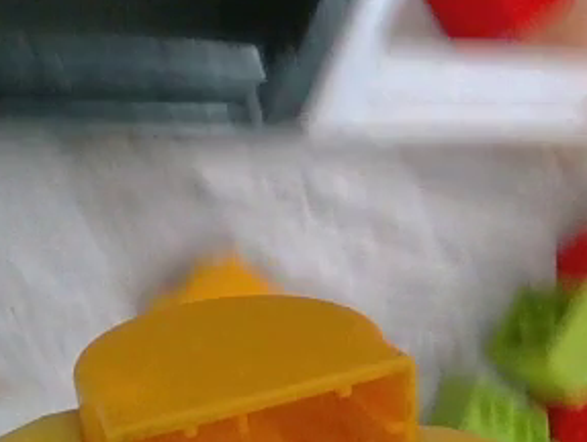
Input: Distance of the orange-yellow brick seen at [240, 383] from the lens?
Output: 8.3 cm
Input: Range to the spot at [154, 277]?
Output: 23.2 cm
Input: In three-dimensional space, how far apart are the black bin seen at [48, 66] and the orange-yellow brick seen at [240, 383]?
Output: 12.4 cm
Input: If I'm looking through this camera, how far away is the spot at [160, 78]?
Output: 19.7 cm
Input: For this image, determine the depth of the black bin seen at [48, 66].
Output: 18.3 cm
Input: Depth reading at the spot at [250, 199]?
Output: 24.8 cm
